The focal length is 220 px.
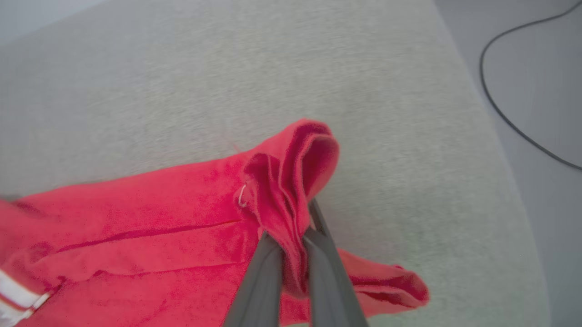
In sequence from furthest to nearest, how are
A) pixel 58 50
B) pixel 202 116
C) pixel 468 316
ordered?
pixel 58 50
pixel 202 116
pixel 468 316

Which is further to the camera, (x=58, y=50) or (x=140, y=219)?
(x=58, y=50)

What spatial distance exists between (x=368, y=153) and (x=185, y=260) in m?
0.162

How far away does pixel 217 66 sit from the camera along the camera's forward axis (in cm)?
23.6

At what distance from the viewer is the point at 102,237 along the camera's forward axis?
165mm

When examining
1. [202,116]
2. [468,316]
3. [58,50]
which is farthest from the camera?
[58,50]

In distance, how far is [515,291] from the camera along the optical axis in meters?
0.154

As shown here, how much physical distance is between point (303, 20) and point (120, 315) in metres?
0.314

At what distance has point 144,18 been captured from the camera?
284 mm

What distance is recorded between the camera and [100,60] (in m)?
0.264

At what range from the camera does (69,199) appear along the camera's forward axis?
178mm

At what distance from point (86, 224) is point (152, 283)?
0.239 ft

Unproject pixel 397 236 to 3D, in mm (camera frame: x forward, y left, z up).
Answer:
(172, -81, -57)

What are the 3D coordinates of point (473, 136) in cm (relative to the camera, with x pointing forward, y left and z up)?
(18.5, -15.3, 2.2)

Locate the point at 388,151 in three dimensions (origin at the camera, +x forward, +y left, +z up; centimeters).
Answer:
(18.9, -8.2, 0.9)

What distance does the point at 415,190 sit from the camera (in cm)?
17.9

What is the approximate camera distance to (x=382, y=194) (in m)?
0.180

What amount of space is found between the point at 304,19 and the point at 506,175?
0.243 m

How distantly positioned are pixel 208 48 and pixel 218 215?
0.190 metres

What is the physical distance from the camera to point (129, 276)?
0.520 ft

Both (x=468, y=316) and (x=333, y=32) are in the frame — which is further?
(x=333, y=32)

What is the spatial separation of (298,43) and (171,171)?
0.583 feet

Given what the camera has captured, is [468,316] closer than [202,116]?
Yes
